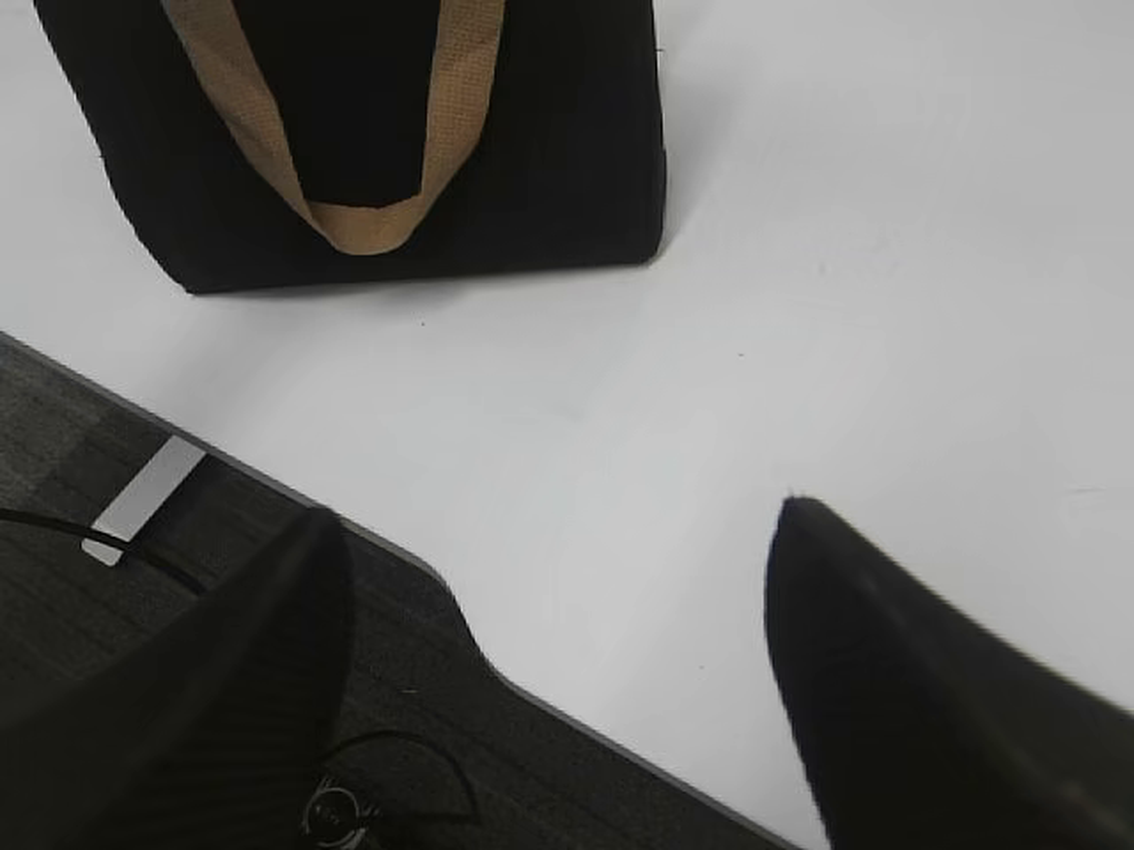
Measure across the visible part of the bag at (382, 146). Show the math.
Actual size ~ 23.5 cm
Endpoints: (98, 146), (663, 146)
Apparent size = 663 - 98 = 565 px
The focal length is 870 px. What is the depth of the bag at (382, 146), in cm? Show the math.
Distance from the camera = focal length * actual size / apparent size = 870 * 23.5 / 565 = 36.2 cm
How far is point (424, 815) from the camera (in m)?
0.962
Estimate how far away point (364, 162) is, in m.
0.363
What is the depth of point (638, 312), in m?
0.404
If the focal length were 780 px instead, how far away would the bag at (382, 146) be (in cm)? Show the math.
Distance from the camera = focal length * actual size / apparent size = 780 * 23.5 / 565 = 32.4 cm
